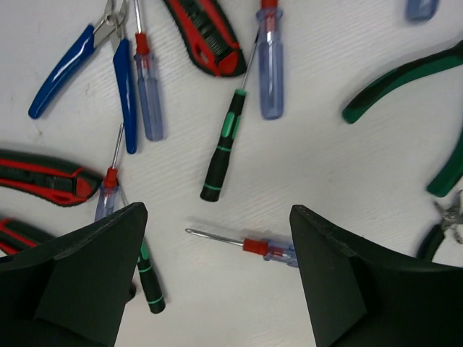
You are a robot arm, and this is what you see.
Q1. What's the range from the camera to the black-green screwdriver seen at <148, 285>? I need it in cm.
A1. 27.5 cm.

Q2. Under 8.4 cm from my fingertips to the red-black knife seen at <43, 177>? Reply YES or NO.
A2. NO.

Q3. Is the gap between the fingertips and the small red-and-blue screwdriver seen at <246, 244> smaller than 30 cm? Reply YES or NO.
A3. YES.

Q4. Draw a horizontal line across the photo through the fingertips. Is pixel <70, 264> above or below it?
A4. Below.

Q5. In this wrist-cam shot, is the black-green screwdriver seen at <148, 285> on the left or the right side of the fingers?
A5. Left.

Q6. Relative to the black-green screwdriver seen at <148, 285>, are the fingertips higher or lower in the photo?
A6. Higher.

